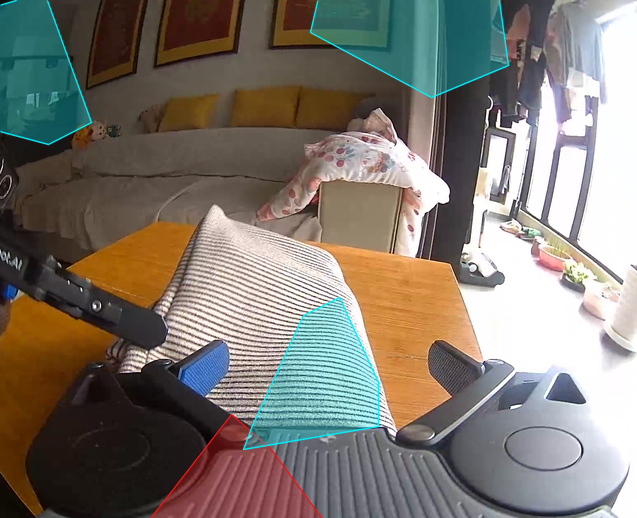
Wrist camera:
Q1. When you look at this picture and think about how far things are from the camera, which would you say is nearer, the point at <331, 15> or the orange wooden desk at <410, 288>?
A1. the orange wooden desk at <410, 288>

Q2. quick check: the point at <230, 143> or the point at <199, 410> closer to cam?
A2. the point at <199, 410>

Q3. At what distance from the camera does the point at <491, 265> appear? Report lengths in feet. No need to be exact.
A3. 6ft

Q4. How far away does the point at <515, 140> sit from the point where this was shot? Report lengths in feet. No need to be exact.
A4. 10ft

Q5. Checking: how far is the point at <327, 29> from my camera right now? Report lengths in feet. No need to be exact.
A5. 5ft

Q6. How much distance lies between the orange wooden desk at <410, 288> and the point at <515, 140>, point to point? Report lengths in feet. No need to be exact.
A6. 13ft

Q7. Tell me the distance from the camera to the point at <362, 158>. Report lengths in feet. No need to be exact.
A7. 3ft

